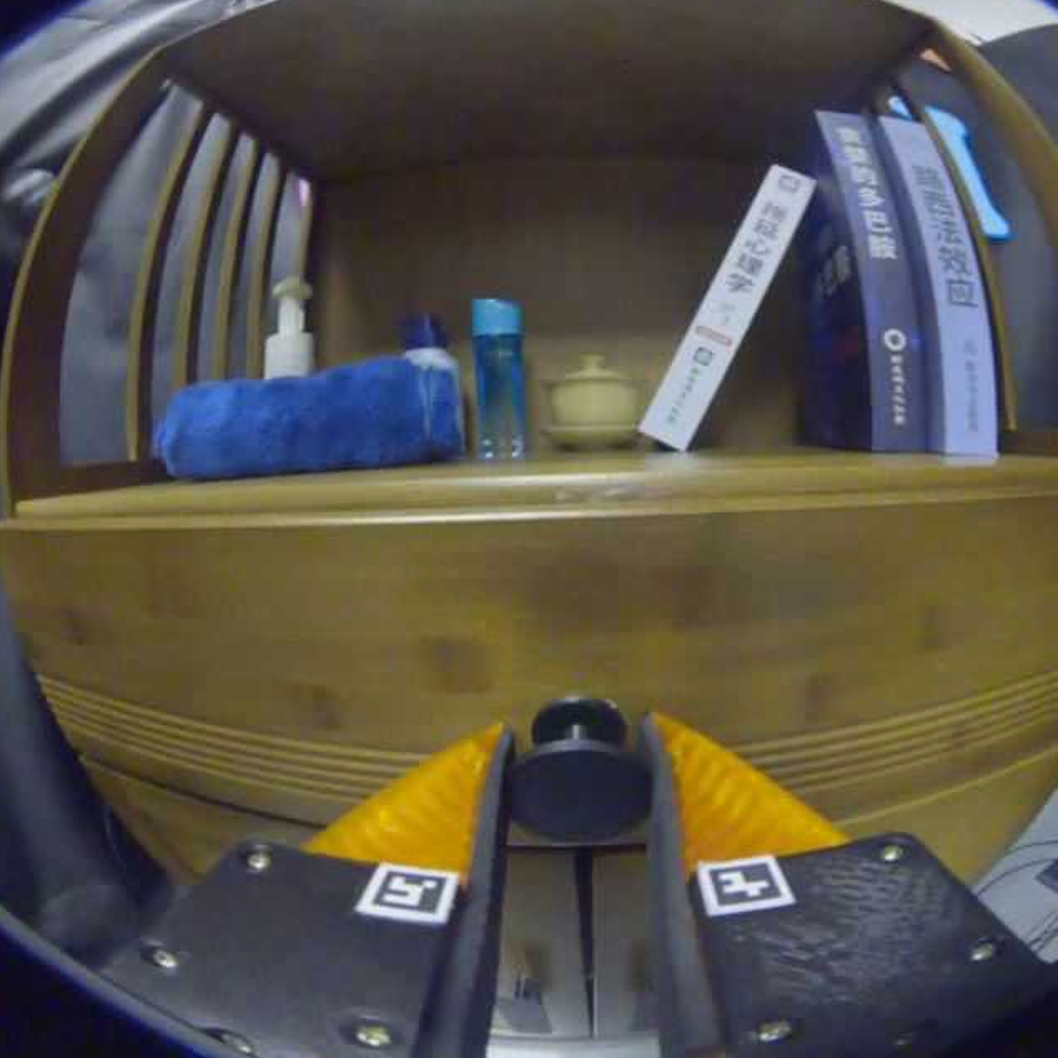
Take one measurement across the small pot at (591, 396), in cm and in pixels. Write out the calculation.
Real size ≈ 6.2 cm
Edge pixels: (550, 392), (634, 389)
Size in the image = √((634 - 550)² + (392 - 389)²) = 84 px
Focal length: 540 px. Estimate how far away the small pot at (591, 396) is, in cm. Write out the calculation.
Depth = focal length × real size / size in the image = 540 × 6.2 / 84 = 39.9 cm
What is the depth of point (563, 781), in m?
0.11
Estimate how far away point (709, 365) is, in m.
0.32
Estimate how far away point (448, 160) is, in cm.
44.4
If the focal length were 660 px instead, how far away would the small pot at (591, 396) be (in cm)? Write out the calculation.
Depth = focal length × real size / size in the image = 660 × 6.2 / 84 = 48.7 cm
